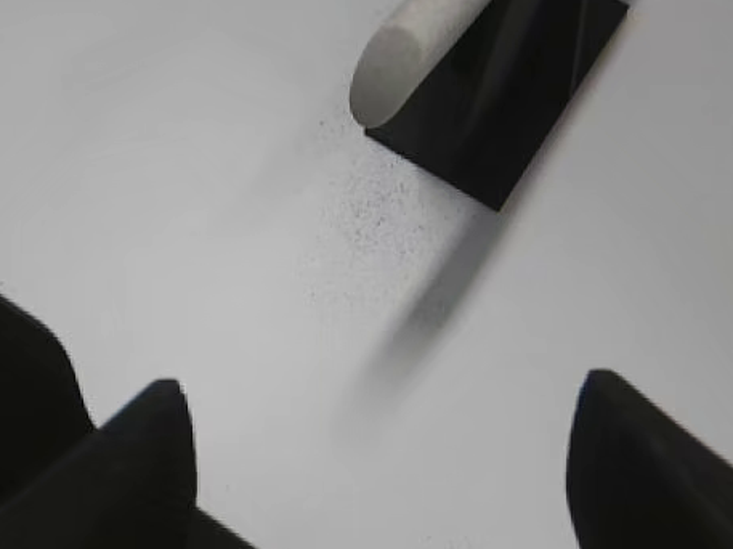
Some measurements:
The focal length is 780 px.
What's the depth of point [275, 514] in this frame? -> 30.9 cm
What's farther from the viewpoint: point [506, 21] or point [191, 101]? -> point [191, 101]
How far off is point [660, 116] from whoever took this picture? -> 40.5 cm
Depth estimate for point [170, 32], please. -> 40.3 cm
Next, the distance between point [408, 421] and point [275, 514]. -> 6.5 cm
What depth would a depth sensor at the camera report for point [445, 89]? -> 32.4 cm
